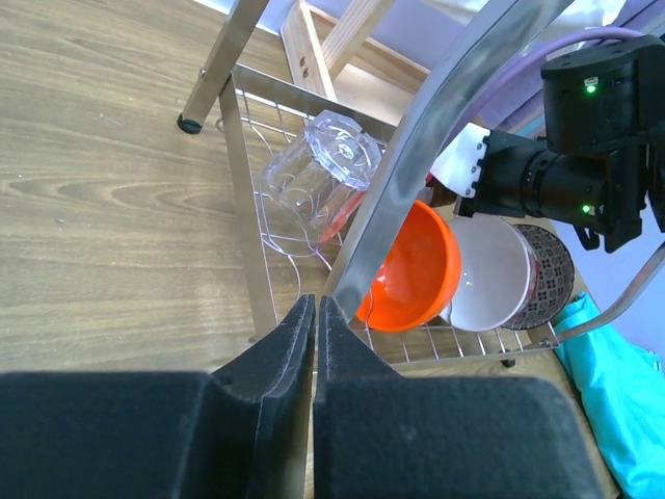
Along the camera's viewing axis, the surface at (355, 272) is 18 centimeters out.
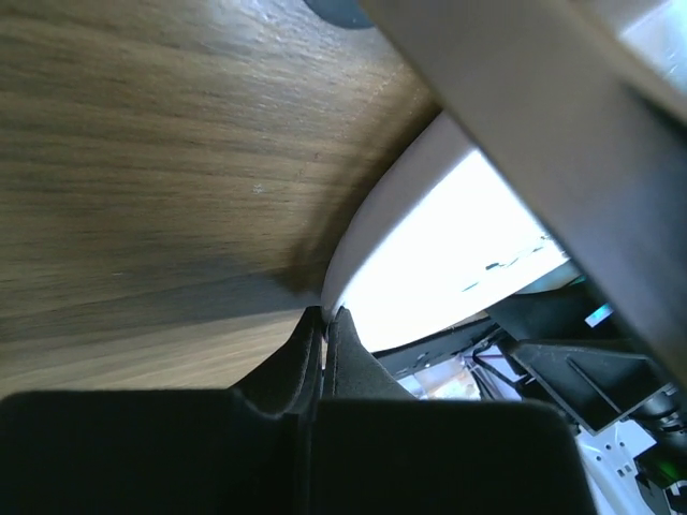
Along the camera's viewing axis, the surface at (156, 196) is 7 centimeters out.
